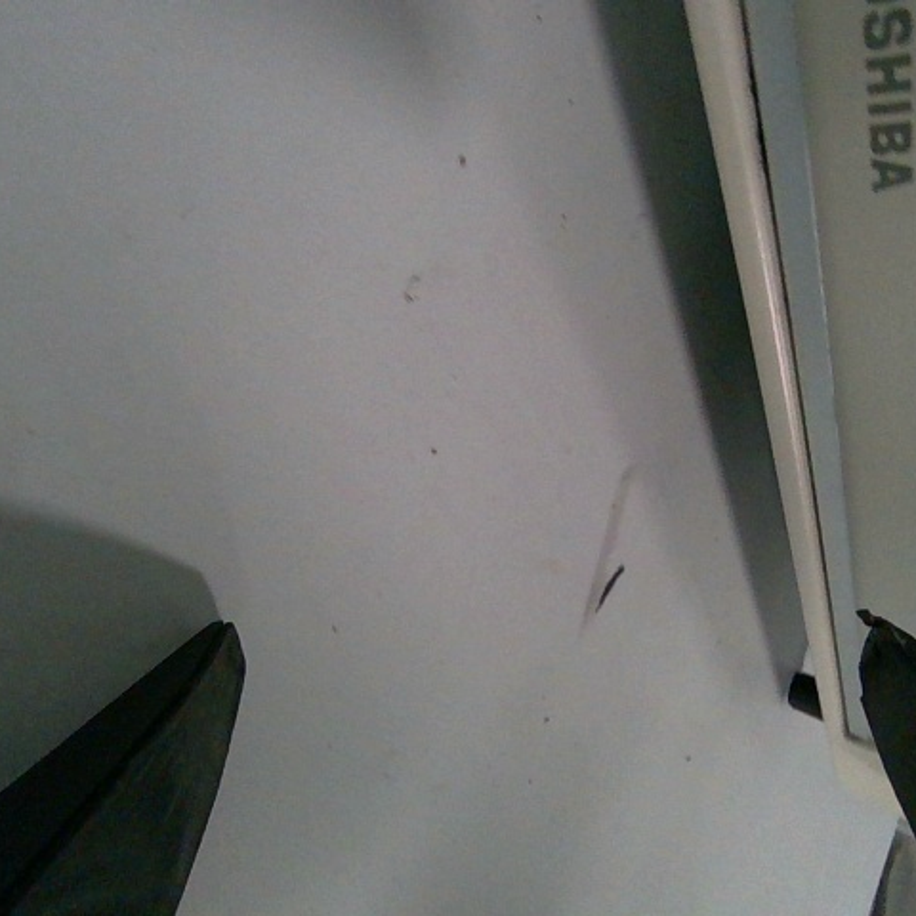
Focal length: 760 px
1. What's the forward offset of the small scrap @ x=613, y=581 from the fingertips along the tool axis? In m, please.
Estimated 0.072 metres.
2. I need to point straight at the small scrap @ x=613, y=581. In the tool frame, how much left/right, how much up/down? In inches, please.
The gripper should go 1.1 inches right and 1.9 inches down.
